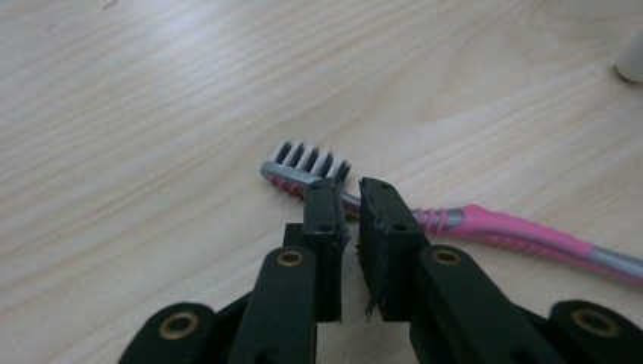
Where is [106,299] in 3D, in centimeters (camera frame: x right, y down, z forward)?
(-7.5, 4.1, 11.4)

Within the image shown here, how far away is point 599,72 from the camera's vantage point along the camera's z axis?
13.7cm

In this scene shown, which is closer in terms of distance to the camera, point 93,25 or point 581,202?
point 581,202

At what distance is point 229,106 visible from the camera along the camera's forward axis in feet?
0.478

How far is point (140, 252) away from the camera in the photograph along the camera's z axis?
0.121m

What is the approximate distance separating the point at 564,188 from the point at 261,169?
0.112 m

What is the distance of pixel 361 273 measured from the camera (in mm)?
93

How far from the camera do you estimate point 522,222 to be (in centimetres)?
10.2

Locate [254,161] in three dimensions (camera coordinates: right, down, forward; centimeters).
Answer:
(-2.7, -0.8, 13.3)

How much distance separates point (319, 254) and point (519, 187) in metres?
0.086

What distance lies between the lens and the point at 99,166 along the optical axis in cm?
13.8

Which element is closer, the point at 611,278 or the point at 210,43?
the point at 611,278

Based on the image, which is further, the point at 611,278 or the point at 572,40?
the point at 572,40

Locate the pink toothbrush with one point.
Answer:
(423, 220)

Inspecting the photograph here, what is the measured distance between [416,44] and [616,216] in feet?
0.337

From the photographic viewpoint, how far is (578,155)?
0.123 meters

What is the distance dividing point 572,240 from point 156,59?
186mm

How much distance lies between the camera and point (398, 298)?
0.075 m
